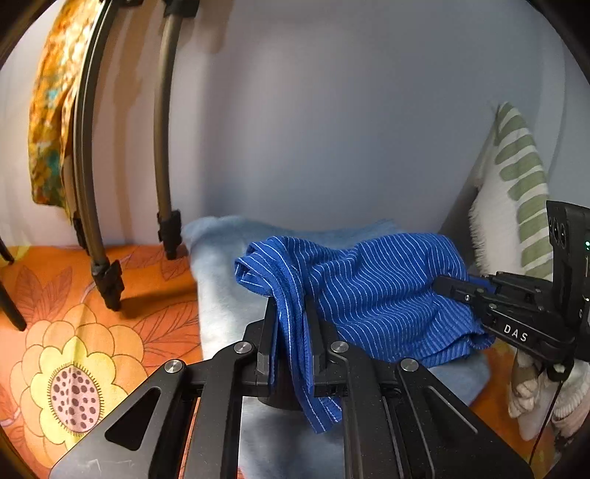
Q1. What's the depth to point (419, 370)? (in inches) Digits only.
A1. 2.4

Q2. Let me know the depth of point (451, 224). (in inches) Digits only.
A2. 16.6

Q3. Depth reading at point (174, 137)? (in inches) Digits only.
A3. 6.9

